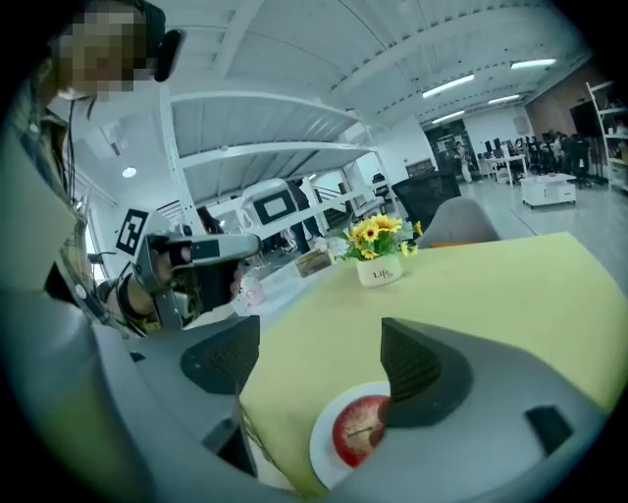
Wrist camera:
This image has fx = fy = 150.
Estimate the camera's range to pixel (339, 320). Measure in centimetres. Its depth is about 31.8 cm.
I'd like to know how much farther pixel (313, 255) is than pixel (382, 230) from where the camera is. Measure in centimetres. 59.8 cm, approximately.
The flower pot seen at (379, 268) vs pixel (307, 362), which is nearer the lens? Pixel (307, 362), by the look of it.
